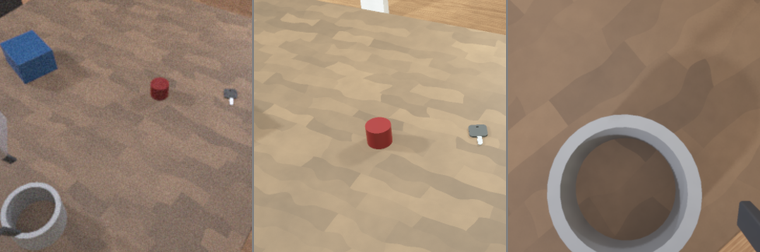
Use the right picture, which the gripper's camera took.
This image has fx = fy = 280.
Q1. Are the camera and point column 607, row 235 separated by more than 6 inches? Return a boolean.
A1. True

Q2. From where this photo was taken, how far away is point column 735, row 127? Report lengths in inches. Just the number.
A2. 8.8

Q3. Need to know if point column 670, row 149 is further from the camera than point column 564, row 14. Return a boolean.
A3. False

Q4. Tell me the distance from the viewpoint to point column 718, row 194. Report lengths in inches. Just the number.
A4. 8.4

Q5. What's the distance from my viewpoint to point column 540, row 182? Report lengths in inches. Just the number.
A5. 8.5

